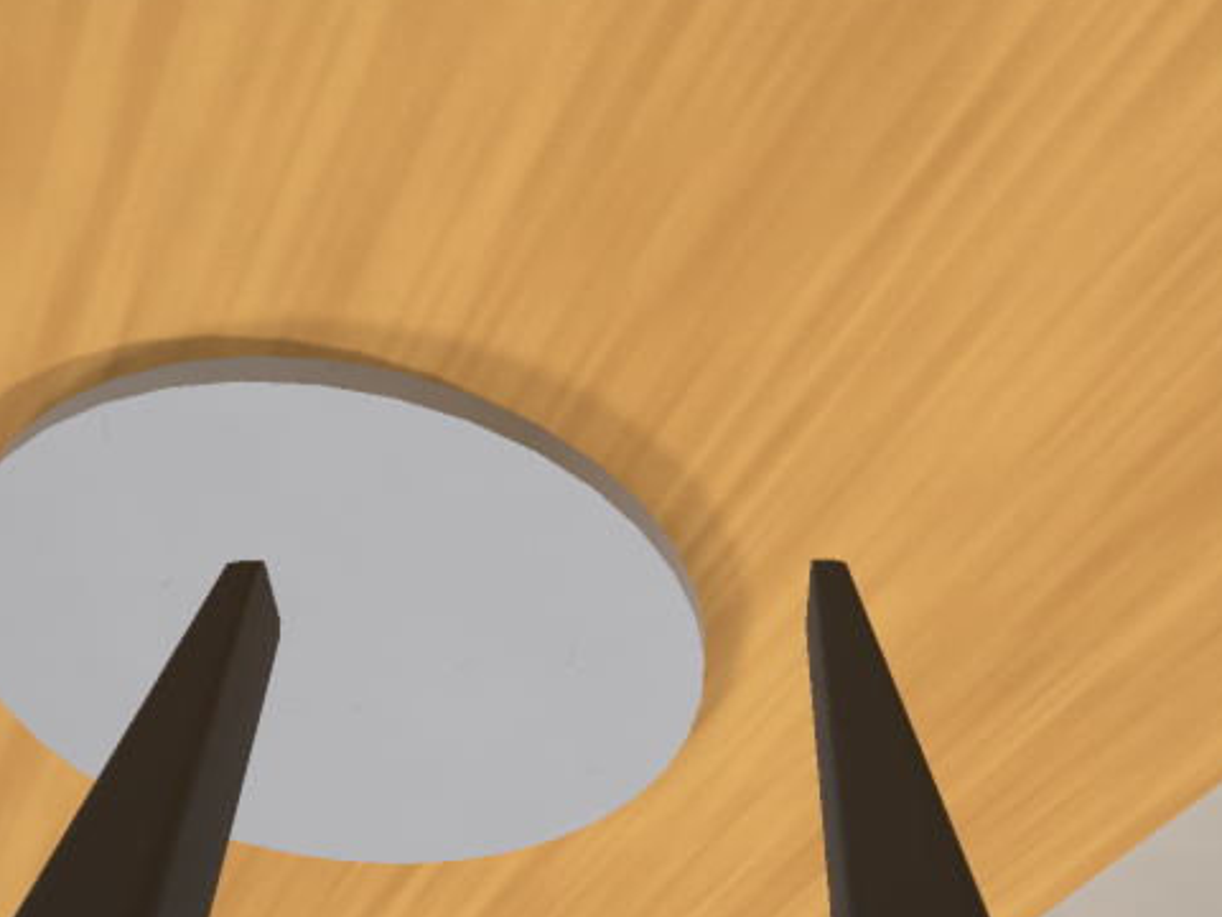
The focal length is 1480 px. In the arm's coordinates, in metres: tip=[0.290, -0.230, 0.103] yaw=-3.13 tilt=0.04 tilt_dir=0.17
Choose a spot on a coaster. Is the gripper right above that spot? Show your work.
Coaster: pixel (398, 579)
Going straight down, the gripper lands at: (588, 238)
Error right in the image: about -0.024 m
Error up in the image: about -0.046 m
Image right, in the arm's axes = (cos(yaw), sin(yaw)) = (cos(-3.13), sin(-3.13)) = (-1.000, -0.012)
Image up, in the arm's axes = (-sin(yaw), cos(yaw)) = (0.012, -1.000)
Move = error right * image right + error up * image up = -0.024 * (-1.000, -0.012) + (-0.046) * (0.012, -1.000) = (0.023, 0.046) m
New position = tip + move = (0.290, -0.230) + (0.023, 0.046) = (0.313, -0.184) m
Length of the move = sqrt(0.023^2 + 0.046^2) = 0.051 m
Lined up (within 0.02 m)? 0.051 >= 0.02, so no
